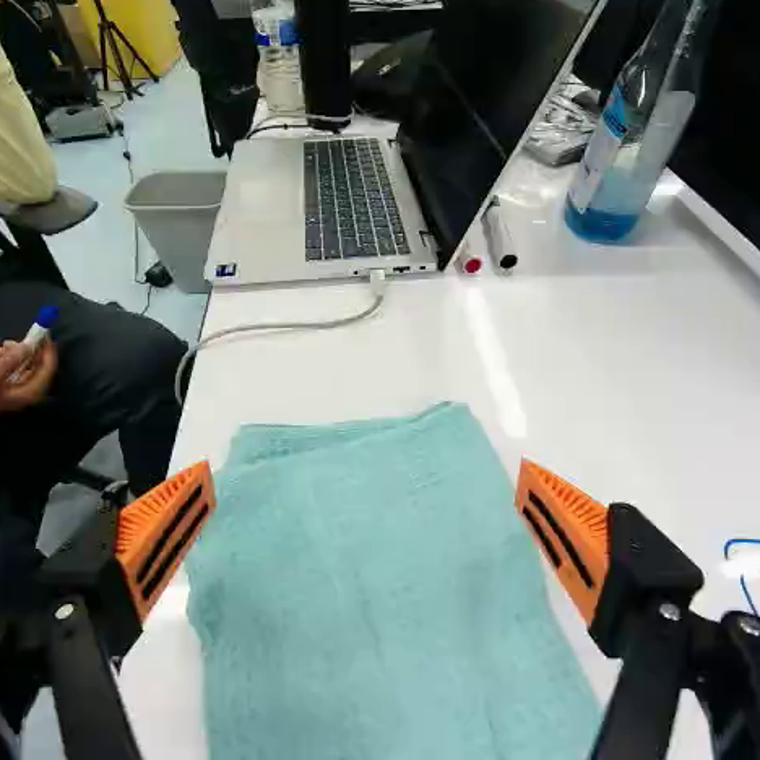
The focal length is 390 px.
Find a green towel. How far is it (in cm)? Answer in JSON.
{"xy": [377, 582], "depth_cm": 20.0}
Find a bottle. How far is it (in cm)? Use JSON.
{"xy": [629, 133], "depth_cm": 33.8}
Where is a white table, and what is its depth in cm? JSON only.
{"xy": [604, 372], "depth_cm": 30.2}
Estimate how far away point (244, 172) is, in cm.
48.6
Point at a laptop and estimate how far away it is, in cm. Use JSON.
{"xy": [354, 198], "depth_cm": 44.4}
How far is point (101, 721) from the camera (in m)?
0.080
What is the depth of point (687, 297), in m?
0.355
